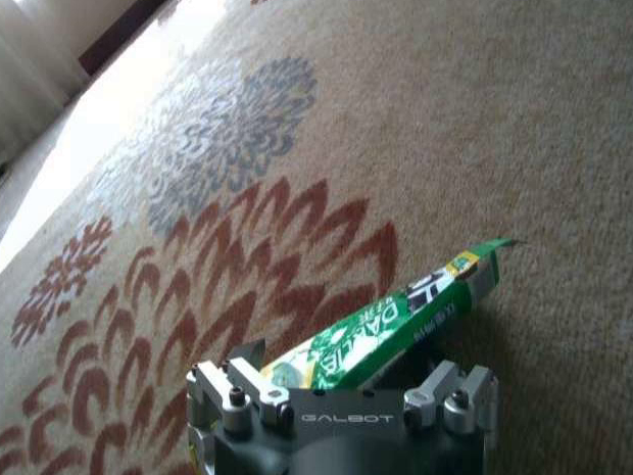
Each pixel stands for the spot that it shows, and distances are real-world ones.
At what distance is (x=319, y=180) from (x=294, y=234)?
0.179ft

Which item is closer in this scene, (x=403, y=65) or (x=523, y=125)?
(x=523, y=125)

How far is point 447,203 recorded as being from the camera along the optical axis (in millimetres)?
254

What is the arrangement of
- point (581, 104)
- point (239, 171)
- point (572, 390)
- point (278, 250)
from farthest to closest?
point (239, 171)
point (278, 250)
point (581, 104)
point (572, 390)

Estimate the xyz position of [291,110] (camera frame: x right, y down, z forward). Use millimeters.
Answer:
(-35, -133, 467)

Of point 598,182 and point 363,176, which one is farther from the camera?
point 363,176

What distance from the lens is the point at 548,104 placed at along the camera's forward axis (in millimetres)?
253

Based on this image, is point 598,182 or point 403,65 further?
point 403,65

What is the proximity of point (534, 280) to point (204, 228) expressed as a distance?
355 mm

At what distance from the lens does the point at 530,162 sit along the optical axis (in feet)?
0.767

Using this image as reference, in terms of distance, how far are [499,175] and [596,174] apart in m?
0.056

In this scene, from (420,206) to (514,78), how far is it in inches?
4.83

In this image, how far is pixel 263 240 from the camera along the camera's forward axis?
0.347 m

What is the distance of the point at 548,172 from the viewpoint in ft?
0.738

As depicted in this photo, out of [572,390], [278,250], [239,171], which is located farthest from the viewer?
[239,171]

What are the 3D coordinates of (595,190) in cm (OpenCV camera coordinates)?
(17.8, -2.3, 20.9)

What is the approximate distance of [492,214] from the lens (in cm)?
23.0

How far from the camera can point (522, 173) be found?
0.234 m

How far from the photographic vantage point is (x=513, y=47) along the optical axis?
30.5 centimetres

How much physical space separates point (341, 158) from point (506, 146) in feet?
0.504

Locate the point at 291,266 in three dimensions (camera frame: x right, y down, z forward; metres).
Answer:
(-0.023, 0.020, 0.305)

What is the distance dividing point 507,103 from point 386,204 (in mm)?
117

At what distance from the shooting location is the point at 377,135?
33.7 cm
